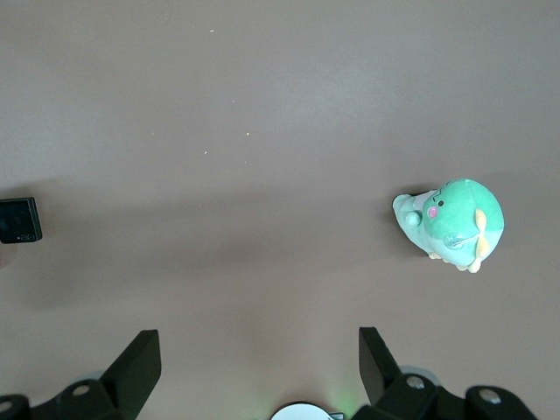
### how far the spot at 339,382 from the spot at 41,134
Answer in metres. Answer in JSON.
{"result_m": 0.749}

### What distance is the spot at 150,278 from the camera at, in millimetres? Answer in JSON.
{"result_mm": 659}

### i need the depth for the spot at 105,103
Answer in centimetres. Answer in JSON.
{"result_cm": 58.8}

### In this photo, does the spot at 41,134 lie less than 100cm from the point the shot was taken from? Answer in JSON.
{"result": true}

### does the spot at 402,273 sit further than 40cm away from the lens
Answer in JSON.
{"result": true}

